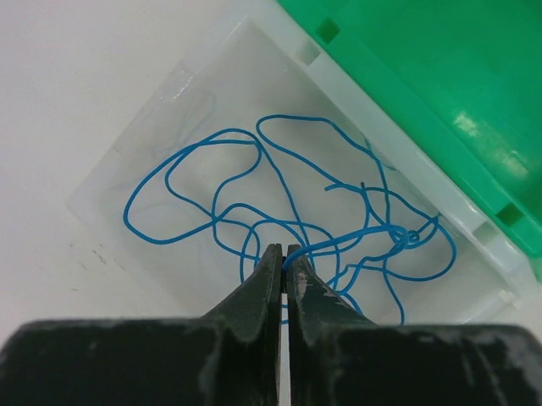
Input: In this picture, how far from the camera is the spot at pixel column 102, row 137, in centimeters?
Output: Approximately 24.1 centimeters.
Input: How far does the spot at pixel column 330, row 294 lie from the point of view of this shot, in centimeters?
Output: 9.2 centimeters.
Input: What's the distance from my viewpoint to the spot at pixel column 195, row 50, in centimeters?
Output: Maybe 13.9 centimeters.
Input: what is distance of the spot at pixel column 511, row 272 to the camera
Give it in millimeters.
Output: Looks like 128 millimeters.
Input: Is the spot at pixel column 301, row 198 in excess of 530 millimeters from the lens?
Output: no
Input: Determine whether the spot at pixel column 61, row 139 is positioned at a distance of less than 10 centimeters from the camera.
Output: no
